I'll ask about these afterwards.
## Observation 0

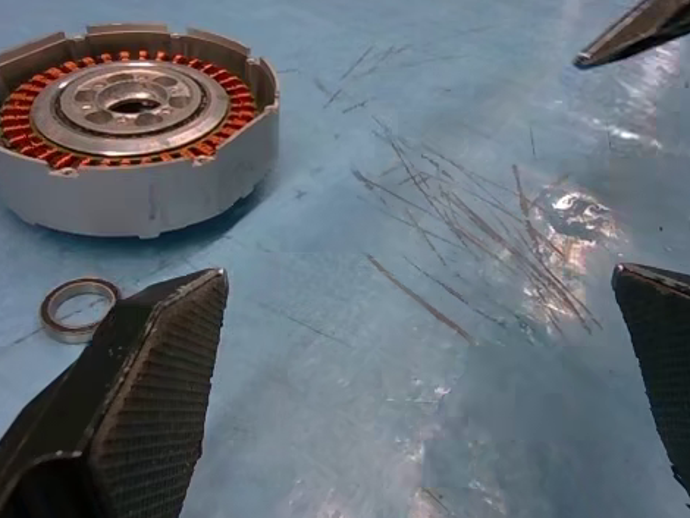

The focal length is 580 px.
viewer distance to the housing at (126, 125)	181mm
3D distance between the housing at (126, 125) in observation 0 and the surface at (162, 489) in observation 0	132mm
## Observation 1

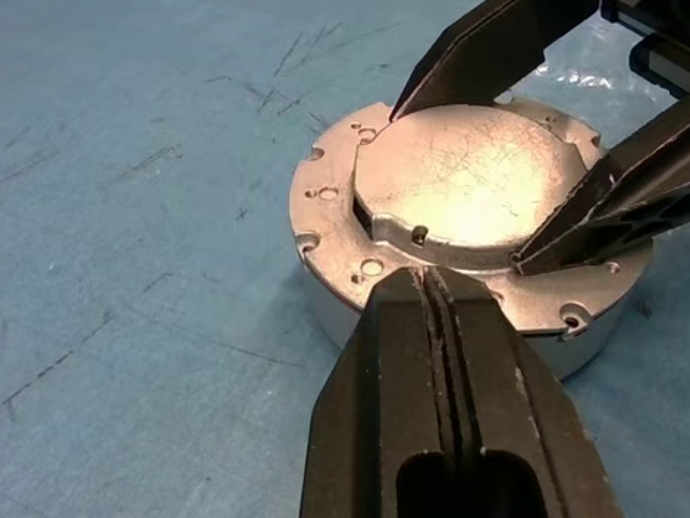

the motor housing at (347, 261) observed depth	138mm
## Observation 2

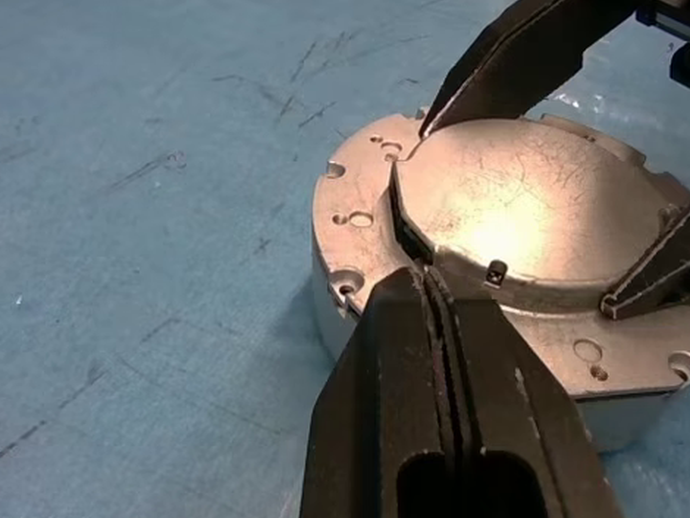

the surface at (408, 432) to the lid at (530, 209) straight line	75mm
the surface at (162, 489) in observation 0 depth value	79mm
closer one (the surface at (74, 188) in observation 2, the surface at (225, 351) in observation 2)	the surface at (225, 351) in observation 2
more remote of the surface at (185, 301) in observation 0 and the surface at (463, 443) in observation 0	the surface at (463, 443) in observation 0
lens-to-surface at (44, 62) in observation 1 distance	286mm
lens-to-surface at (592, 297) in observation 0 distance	181mm
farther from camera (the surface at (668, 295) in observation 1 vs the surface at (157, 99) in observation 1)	the surface at (157, 99) in observation 1
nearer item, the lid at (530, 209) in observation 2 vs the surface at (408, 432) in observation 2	the surface at (408, 432) in observation 2
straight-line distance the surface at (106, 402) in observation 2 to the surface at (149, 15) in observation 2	202mm
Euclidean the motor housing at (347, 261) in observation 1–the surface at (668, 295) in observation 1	99mm
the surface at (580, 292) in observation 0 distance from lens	182mm
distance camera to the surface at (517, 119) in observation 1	158mm
